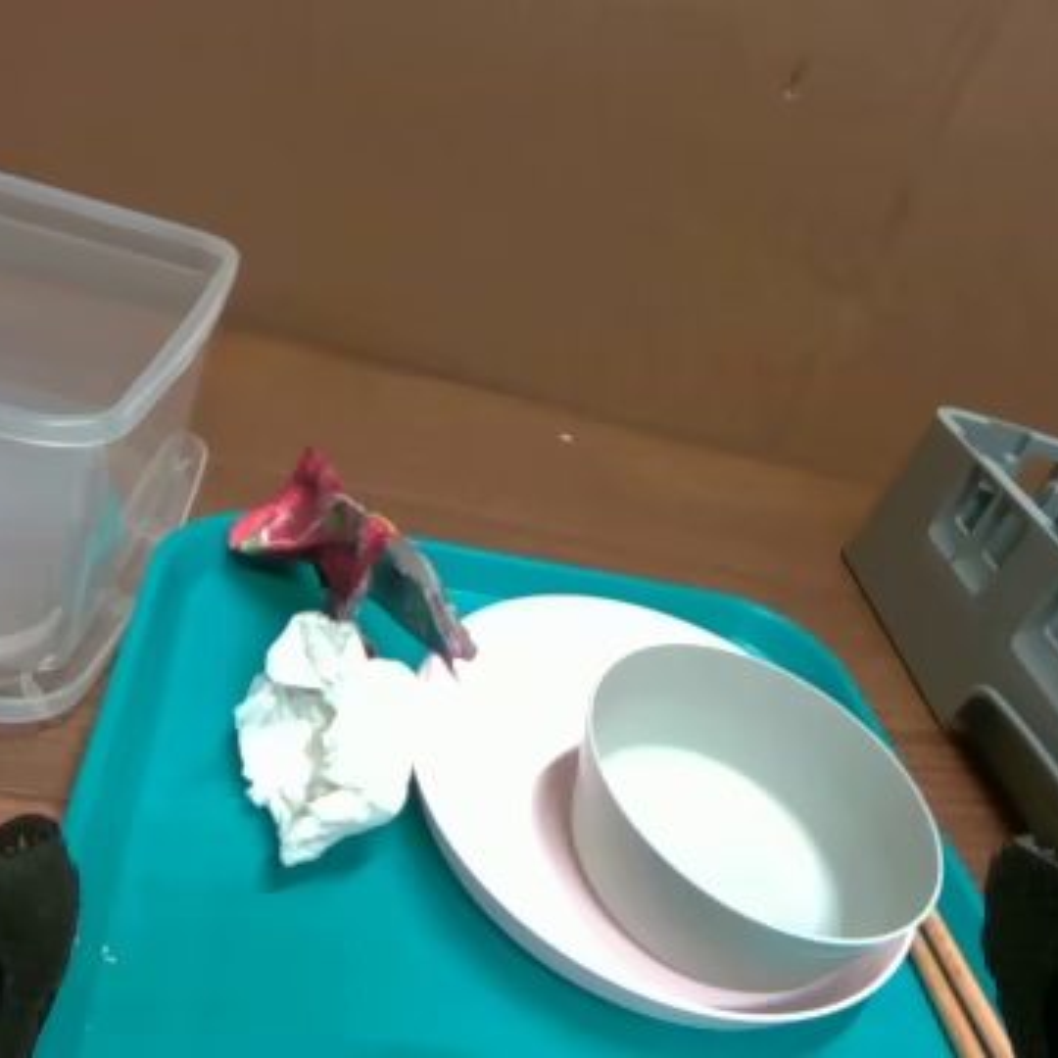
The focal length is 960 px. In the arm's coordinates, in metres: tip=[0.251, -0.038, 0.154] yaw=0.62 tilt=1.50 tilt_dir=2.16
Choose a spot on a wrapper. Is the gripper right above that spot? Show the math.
Wrapper: at (342, 545)
Where the gripper would land: below the picture
Offset right in the picture ≈ -0.032 m
Offset up in the picture ≈ 0.210 m
Picture right, in the arm's axes = (cos(yaw), sin(yaw)) = (cos(0.62), sin(0.62)) = (0.814, 0.581)
Picture up, in the arm's axes = (-sin(yaw), cos(yaw)) = (-0.581, 0.814)
Move = offset right × picture right + offset up × picture up = -0.032 × (0.814, 0.581) + 0.210 × (-0.581, 0.814) = (-0.148, 0.152) m
Goal = tip + move = (0.251, -0.038) + (-0.148, 0.152) = (0.103, 0.114) m
Length of the move = √((-0.148)² + 0.152²) = 0.212 m
Lined up (within 0.02 m)? 0.212 ≥ 0.02, so no
